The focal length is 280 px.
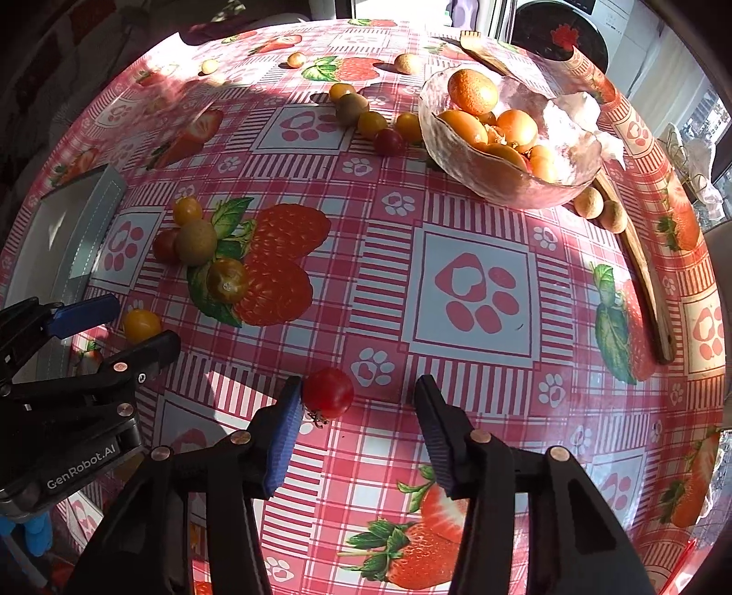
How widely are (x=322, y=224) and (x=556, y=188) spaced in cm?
13.0

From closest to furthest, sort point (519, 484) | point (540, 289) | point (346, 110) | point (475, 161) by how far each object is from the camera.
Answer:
point (519, 484), point (475, 161), point (540, 289), point (346, 110)

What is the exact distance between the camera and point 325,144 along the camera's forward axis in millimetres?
176

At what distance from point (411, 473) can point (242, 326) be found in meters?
0.112

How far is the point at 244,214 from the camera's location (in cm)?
16.0

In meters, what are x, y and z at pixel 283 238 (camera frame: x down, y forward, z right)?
(-0.042, 0.153, -0.043)

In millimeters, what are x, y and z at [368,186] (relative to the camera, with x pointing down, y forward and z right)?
(-77, 161, 6)

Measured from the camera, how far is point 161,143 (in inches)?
7.81

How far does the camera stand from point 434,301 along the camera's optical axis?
0.139m

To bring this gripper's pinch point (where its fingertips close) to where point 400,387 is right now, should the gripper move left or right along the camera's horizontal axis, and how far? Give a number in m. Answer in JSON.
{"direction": "right", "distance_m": 0.018}

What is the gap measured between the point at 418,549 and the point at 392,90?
1.105 ft

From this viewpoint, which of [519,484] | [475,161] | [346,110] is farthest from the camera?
[346,110]

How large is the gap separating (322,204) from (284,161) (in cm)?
5.2

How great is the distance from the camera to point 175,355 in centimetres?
13.1

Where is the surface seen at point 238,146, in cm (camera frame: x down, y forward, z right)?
(-13.3, 18.2, -9.6)

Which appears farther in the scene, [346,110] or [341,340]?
[346,110]

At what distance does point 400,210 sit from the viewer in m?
0.155

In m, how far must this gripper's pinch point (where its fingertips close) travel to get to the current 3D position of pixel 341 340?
0.025

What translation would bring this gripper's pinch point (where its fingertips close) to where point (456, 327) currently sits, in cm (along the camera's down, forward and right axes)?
(-2.9, 0.5, 4.8)

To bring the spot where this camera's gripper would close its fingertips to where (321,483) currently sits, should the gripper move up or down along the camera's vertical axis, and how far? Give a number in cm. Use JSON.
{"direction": "down", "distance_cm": 4.4}

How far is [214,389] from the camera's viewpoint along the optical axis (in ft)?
0.423

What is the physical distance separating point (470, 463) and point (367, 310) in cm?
8.8

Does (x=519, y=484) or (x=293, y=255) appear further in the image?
(x=293, y=255)

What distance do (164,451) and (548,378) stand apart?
0.171 metres

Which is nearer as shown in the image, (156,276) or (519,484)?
(519,484)

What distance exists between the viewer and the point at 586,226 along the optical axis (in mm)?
152

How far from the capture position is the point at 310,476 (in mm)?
116
